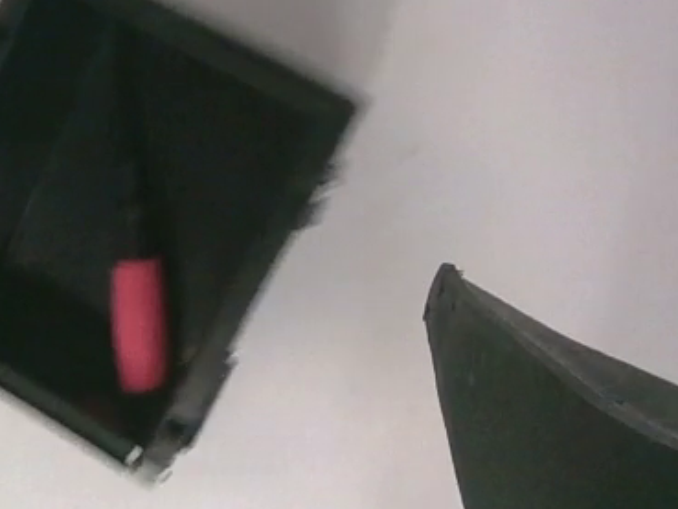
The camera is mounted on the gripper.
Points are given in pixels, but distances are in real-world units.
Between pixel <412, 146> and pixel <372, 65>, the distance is 1.4 inches.
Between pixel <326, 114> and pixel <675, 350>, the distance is 7.1 inches.
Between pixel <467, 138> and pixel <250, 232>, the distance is 3.6 inches.
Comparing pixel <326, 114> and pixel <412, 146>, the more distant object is pixel <412, 146>.
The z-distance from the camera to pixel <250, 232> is 12.3 inches.
